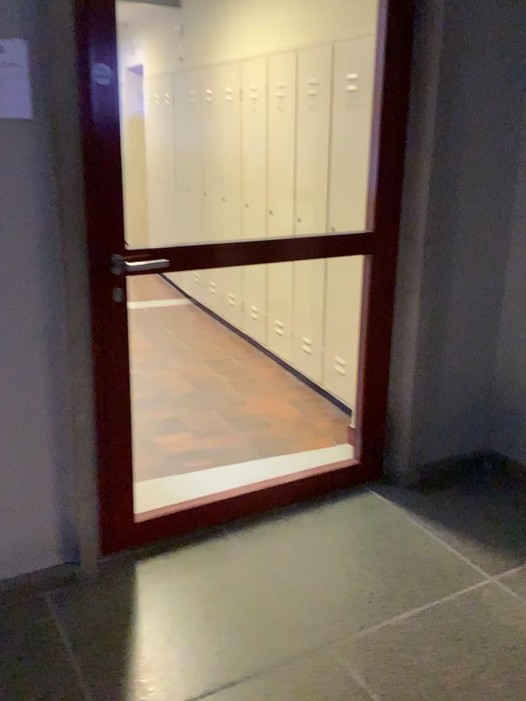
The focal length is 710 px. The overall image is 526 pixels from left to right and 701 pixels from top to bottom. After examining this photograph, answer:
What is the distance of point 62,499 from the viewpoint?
2381mm

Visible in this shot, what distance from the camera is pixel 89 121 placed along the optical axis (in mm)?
2073

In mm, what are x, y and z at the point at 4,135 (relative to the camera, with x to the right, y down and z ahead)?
(-718, -600, 1960)

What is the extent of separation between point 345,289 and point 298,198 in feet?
2.00

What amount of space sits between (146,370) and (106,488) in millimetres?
1940

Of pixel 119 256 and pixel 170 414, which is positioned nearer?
pixel 119 256

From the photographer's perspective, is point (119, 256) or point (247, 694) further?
point (119, 256)

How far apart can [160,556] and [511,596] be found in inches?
46.8

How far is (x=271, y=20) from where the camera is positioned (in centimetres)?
400

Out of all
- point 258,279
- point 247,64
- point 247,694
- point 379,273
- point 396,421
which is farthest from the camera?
point 258,279

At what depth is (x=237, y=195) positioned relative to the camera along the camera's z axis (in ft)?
15.8

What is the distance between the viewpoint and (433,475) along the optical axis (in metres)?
3.15

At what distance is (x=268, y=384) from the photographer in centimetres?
427

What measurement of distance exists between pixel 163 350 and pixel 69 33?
3055mm

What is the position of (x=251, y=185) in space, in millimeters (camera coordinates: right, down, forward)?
(-75, -1065, 4557)

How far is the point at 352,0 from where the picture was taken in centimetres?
324

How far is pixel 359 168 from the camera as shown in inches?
133

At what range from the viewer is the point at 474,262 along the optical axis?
2.98m

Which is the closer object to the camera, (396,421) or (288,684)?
(288,684)

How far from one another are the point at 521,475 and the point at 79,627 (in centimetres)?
191

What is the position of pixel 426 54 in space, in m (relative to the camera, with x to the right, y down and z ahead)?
(0.60, -1.08, 2.55)

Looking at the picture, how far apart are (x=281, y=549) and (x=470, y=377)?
3.84 feet

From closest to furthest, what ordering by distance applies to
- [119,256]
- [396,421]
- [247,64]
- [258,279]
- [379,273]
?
[119,256] < [379,273] < [396,421] < [247,64] < [258,279]
